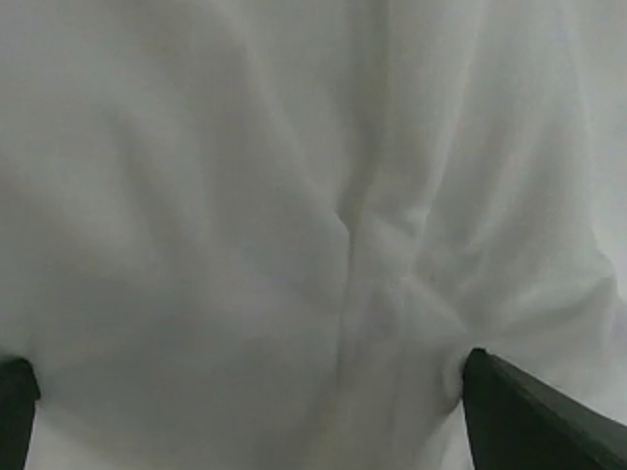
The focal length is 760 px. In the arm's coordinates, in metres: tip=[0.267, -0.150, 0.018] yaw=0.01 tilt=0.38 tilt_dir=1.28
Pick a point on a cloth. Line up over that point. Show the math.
Cloth: at (230, 118)
Going straight down, the gripper lands at: (241, 363)
Offset right in the picture ≈ -0.001 m
Offset up in the picture ≈ 0.049 m
Picture right, in the arm's axes = (cos(yaw), sin(yaw)) = (cos(0.01), sin(0.01)) = (1.000, 0.010)
Picture up, in the arm's axes = (-sin(yaw), cos(yaw)) = (-0.010, 1.000)
Move = offset right · picture right + offset up · picture up = -0.001 · (1.000, 0.010) + 0.049 · (-0.010, 1.000) = (-0.001, 0.049) m
Target = tip + move = (0.267, -0.150) + (-0.001, 0.049) = (0.266, -0.101) m
Distance to move = √((-0.001)² + 0.049²) = 0.049 m
Lined up before moving (within 0.02 m)? 0.049 ≥ 0.02, so no
